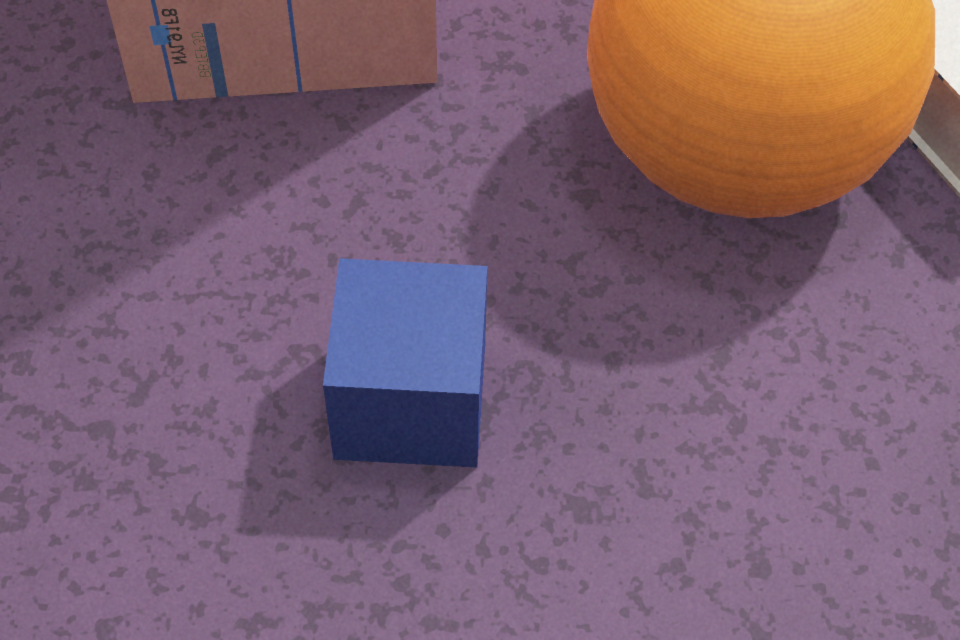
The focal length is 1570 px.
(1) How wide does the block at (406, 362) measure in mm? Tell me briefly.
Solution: Edge to edge, the block at (406, 362) spans 26 mm.
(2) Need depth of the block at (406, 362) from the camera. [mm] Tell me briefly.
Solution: The camera is separated from the block at (406, 362) by 260 mm.
